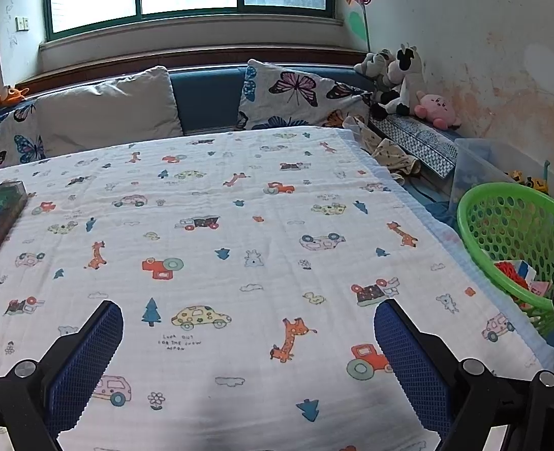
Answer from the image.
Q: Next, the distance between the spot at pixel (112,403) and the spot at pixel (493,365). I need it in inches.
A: Approximately 12.9 inches
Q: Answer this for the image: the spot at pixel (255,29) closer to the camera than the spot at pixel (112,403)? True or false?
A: False
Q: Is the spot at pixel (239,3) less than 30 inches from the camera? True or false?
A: False
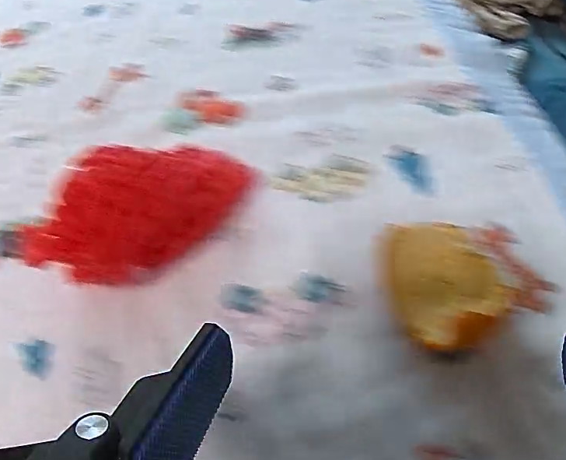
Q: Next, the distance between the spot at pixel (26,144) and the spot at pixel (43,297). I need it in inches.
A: Approximately 4.2 inches
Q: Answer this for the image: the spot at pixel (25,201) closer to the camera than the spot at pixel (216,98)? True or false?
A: True
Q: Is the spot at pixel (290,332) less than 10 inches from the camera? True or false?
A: True
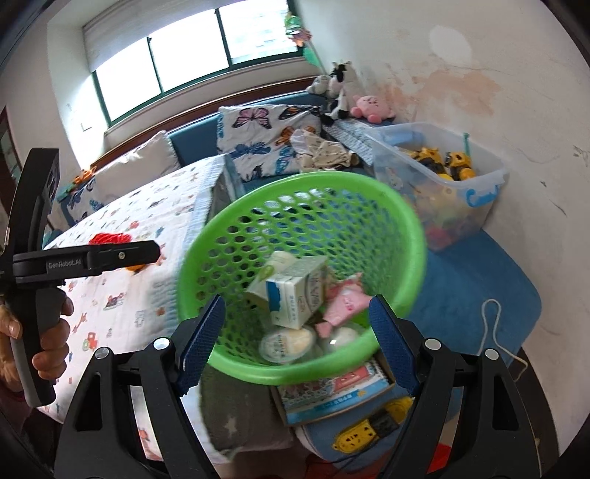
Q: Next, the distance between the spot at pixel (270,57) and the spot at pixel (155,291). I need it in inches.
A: Approximately 85.2 inches
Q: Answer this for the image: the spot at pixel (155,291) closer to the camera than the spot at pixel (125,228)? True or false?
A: True
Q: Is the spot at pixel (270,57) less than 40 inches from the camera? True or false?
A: False
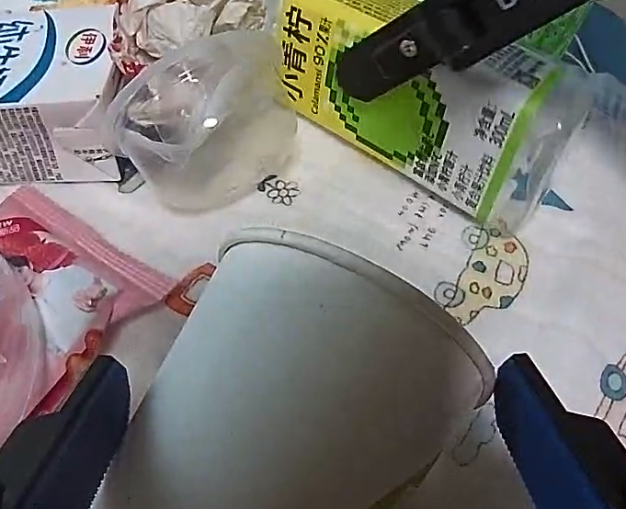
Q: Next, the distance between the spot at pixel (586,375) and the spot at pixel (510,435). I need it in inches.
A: Approximately 3.1 inches
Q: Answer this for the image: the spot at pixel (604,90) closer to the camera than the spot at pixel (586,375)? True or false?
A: False
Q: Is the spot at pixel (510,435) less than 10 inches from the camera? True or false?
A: True
